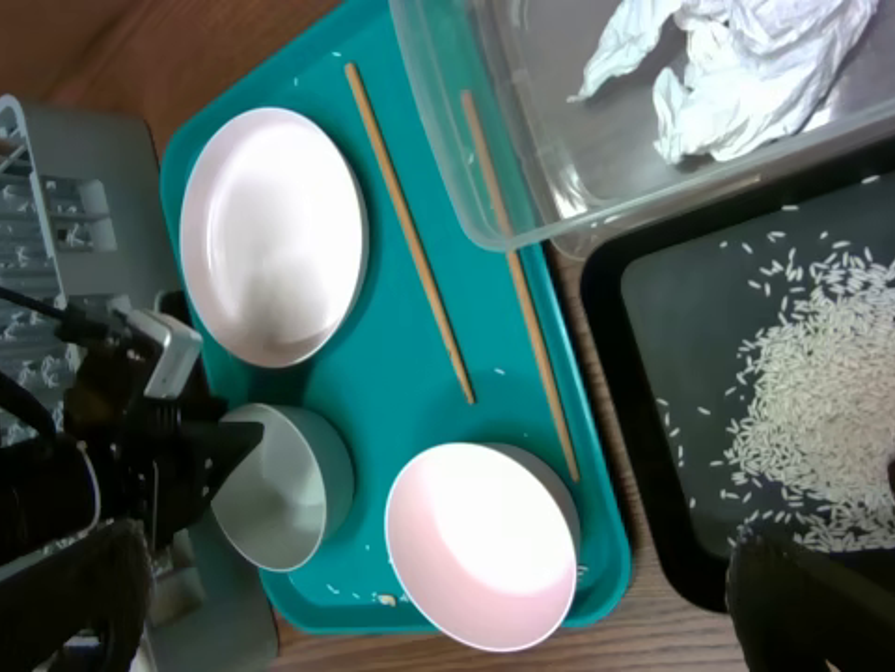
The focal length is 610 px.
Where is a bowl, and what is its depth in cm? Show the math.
Pixel: (481, 516)
Endpoints: (389, 542), (577, 551)
Size in the image = √((577 - 389)² + (551 - 542)²) = 188 px
Physical size ≈ 11.3 cm
Distance from the camera = focal length × physical size / size in the image = 610 × 11.3 / 188 = 36.7 cm
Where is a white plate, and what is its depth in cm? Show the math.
Pixel: (275, 226)
Endpoints: (274, 109), (274, 366)
Size in the image = 366 - 109 = 257 px
Physical size ≈ 18.3 cm
Distance from the camera = focal length × physical size / size in the image = 610 × 18.3 / 257 = 43.4 cm
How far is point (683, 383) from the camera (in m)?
0.32
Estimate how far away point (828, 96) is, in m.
0.27
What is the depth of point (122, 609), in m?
0.09
